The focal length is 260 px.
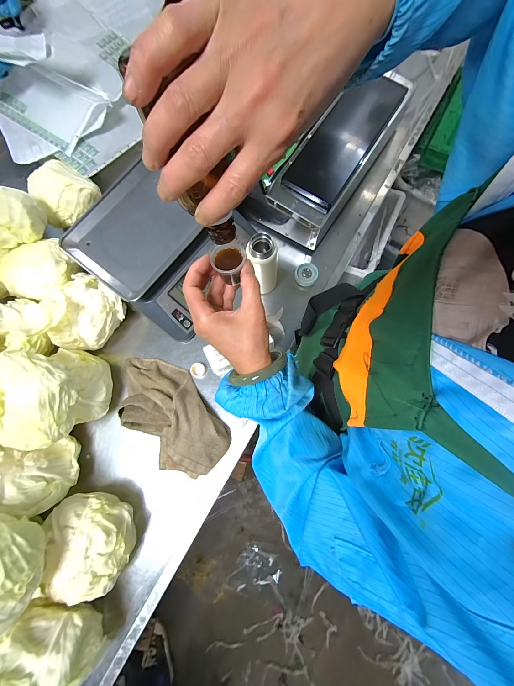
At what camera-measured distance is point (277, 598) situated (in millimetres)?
1016

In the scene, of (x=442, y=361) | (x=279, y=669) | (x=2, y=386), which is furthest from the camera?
(x=279, y=669)

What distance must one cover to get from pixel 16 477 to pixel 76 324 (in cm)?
28.5

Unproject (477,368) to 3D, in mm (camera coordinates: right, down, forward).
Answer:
(136, 16, 160)

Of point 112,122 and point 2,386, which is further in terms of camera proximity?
point 112,122

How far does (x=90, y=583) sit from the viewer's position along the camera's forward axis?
432 mm

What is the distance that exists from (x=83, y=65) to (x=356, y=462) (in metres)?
1.167

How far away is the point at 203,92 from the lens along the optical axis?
135 mm

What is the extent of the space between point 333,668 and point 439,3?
1558mm

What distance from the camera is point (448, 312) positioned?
193 mm

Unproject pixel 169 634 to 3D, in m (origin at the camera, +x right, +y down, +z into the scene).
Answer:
(-0.334, 1.114, 0.995)

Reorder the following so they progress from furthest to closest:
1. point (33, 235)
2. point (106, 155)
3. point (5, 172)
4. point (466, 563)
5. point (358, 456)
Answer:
1. point (5, 172)
2. point (106, 155)
3. point (33, 235)
4. point (358, 456)
5. point (466, 563)

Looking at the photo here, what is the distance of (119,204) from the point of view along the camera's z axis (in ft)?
1.920

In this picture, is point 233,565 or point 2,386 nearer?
point 2,386

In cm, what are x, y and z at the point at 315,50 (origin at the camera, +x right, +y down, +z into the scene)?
(3.0, -15.1, 13.4)

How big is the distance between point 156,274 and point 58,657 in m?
0.646

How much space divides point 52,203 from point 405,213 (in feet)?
3.820

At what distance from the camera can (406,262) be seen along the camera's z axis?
256 mm

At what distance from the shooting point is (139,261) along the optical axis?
1.877 feet

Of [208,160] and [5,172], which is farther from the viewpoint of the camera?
[5,172]

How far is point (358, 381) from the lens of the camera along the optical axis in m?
0.246

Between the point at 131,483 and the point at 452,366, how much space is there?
626mm

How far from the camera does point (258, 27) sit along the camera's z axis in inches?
4.93
